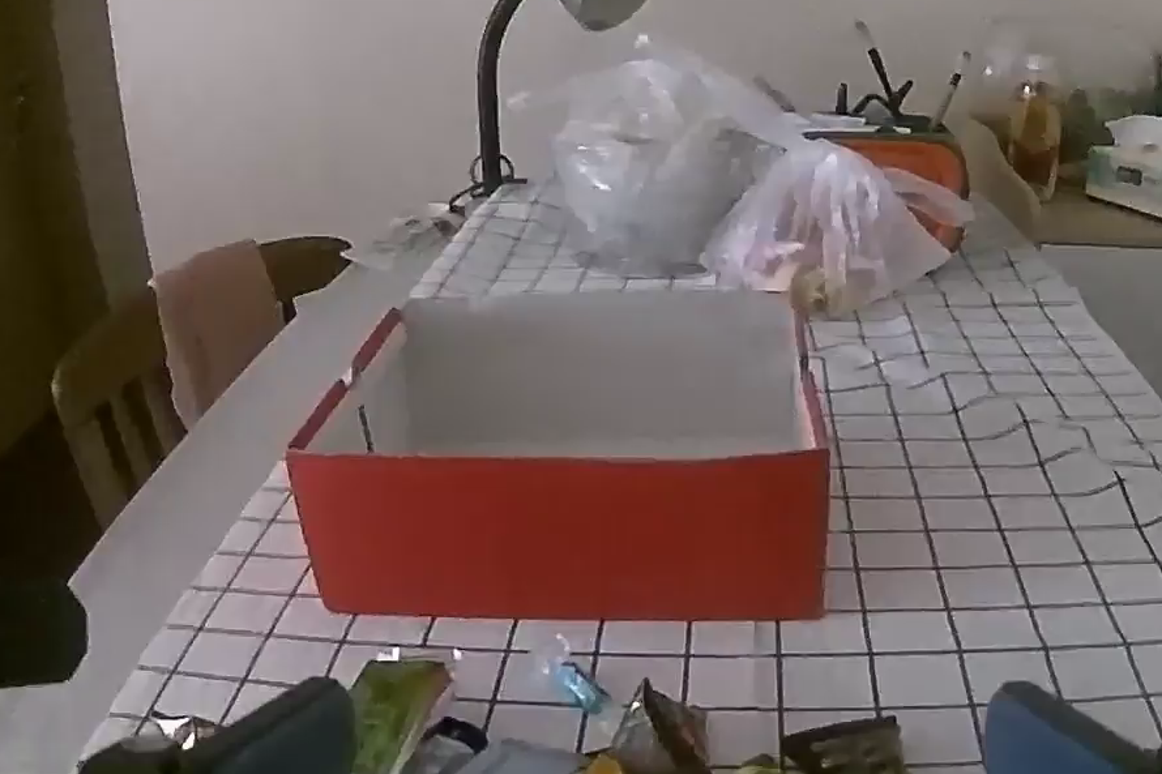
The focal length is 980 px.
Moving the red box @ (509, 512) over to the dark packet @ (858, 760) requires a horizontal shift in the frame to the right.
The answer for where the red box @ (509, 512) is vertically in the image relative to the dark packet is up.
